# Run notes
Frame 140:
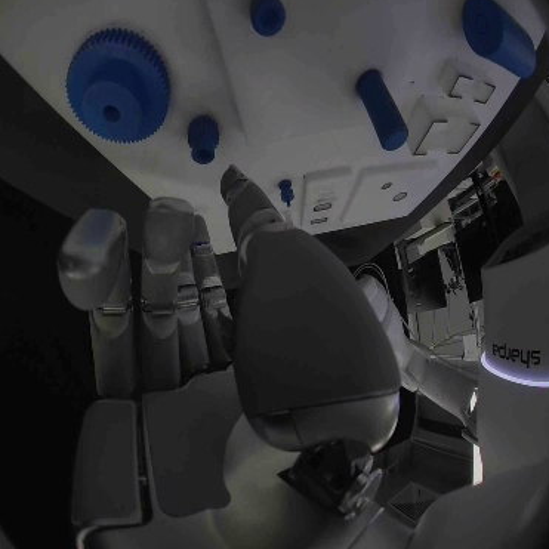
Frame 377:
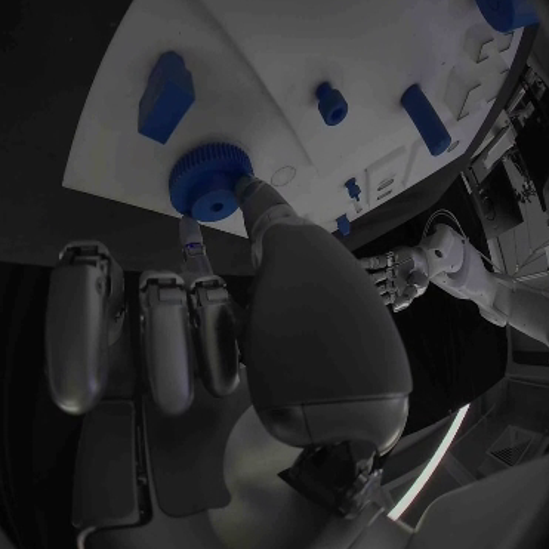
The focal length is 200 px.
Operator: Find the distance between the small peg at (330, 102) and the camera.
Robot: 7.6 cm
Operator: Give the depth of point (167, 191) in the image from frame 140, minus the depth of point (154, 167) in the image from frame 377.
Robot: 6.9 cm
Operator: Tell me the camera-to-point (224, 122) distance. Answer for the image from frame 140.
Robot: 11.7 cm
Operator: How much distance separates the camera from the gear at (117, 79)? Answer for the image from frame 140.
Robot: 5.4 cm
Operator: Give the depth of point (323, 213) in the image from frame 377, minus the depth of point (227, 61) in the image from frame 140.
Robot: 20.7 cm
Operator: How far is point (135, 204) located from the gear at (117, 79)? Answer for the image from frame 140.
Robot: 14.9 cm
